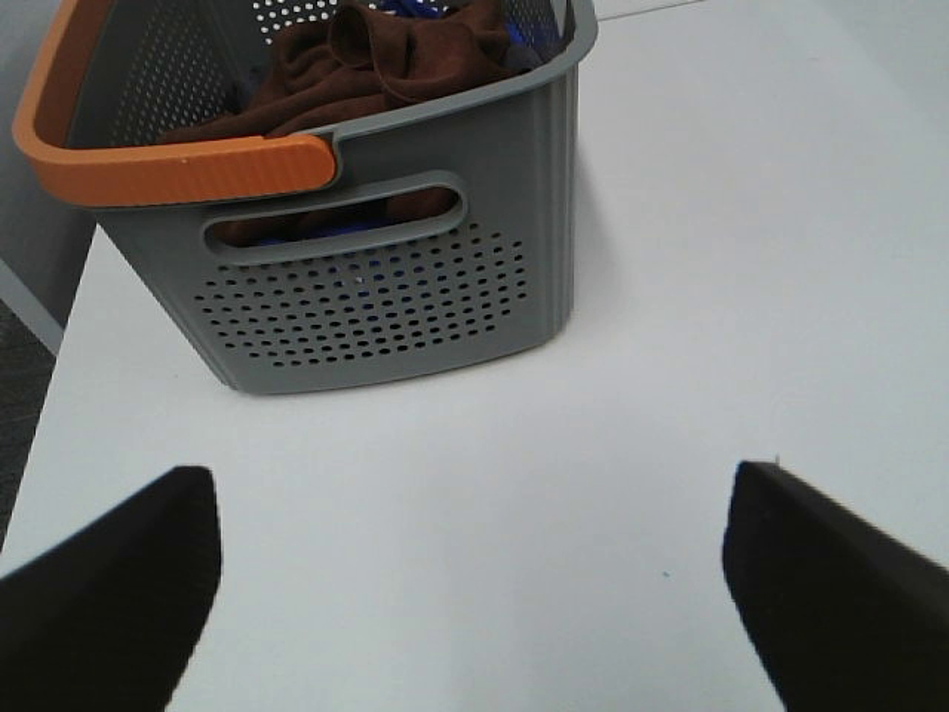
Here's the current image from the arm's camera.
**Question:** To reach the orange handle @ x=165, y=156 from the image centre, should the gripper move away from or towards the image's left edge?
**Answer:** towards

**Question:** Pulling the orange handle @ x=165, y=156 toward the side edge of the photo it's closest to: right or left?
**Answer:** left

